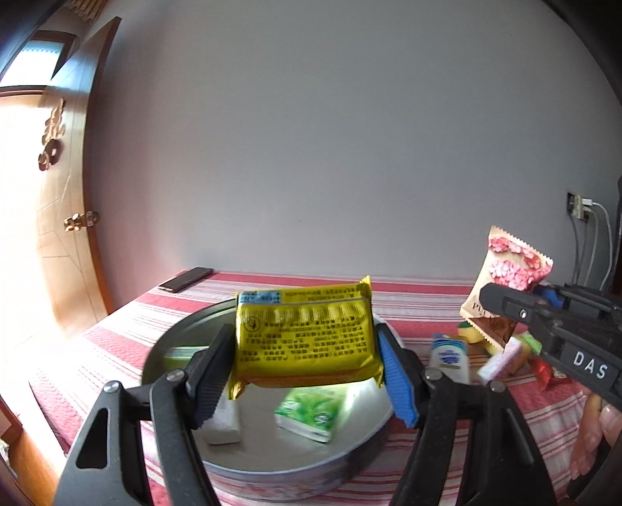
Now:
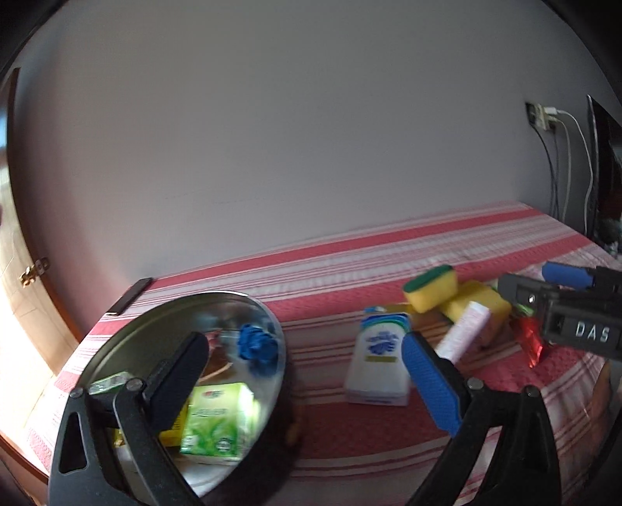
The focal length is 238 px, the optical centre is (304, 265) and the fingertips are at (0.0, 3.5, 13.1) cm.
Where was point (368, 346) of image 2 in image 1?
[440, 358]
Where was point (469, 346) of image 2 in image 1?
[500, 371]
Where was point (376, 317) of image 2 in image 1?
[443, 341]
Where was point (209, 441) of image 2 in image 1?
[310, 411]
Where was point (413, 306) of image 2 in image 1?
[467, 337]
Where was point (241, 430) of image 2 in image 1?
[342, 409]
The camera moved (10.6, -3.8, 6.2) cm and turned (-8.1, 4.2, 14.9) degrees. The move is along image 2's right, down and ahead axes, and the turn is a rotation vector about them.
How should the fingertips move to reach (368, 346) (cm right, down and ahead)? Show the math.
In image 1: (440, 358)
Lens distortion: too large to triangulate
Depth by eye ≈ 19.3 cm
Right of the camera ≈ 5.6 cm
Down from the camera ≈ 7.0 cm
From the fingertips = (right, down, depth) − fingertips = (5.6, 7.0, 19.3) − (0.0, 3.5, 13.1) = (5.6, 3.5, 6.2) cm
Would closing now pinch that exact spot? no
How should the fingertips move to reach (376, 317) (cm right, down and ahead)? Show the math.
In image 1: (443, 341)
Lens distortion: too large to triangulate
Depth by eye ≈ 22.1 cm
Right of the camera ≈ 7.1 cm
Down from the camera ≈ 5.0 cm
From the fingertips = (right, down, depth) − fingertips = (7.1, 5.0, 22.1) − (0.0, 3.5, 13.1) = (7.1, 1.5, 9.0) cm
Would closing now pinch that exact spot? no
